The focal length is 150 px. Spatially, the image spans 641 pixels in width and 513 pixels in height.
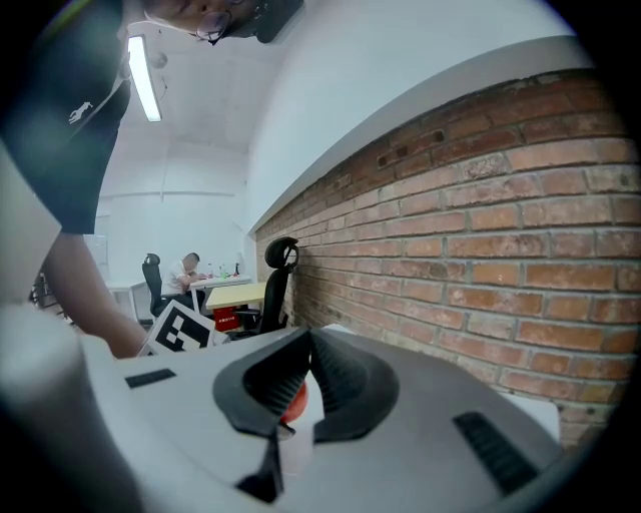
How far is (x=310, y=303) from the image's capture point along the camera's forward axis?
2.704 feet

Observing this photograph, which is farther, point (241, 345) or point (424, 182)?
point (424, 182)

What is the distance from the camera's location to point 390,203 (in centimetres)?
41.8

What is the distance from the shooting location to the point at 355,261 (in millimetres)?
548

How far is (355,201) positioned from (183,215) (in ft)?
7.978

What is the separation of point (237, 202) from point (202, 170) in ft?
2.622

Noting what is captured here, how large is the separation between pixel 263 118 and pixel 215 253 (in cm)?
189.1

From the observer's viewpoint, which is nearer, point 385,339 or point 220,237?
point 385,339

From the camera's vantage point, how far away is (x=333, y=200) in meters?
0.640

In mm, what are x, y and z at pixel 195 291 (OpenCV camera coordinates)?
(-1381, 407, 1431)

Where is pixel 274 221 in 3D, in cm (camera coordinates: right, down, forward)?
(-38.8, -30.5, 134.1)

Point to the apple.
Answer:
(295, 403)

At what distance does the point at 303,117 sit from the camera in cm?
56.3

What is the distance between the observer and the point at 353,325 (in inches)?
21.84

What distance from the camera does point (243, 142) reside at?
2112 millimetres

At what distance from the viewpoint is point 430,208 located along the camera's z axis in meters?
0.319

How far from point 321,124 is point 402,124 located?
28.7 centimetres

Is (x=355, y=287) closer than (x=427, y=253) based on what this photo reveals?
No
